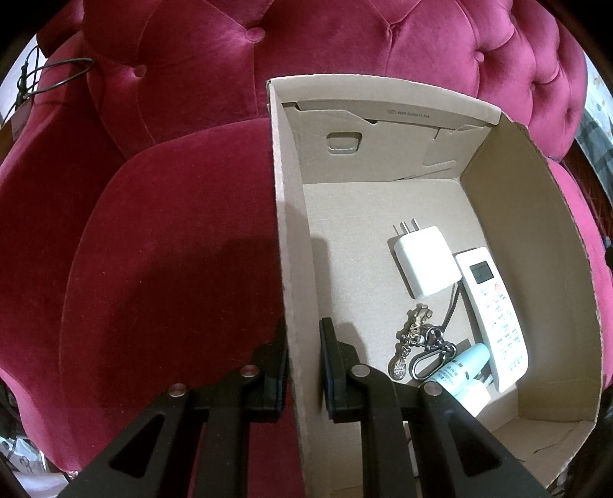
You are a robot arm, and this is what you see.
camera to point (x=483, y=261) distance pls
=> About 0.175 m
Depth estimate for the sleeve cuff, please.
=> I can't tell, because I don't see any sleeve cuff.
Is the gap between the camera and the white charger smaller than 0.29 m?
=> Yes
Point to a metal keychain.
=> (x=415, y=340)
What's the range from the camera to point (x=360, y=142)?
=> About 0.181 m
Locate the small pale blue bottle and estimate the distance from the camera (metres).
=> (x=459, y=369), 0.134 m
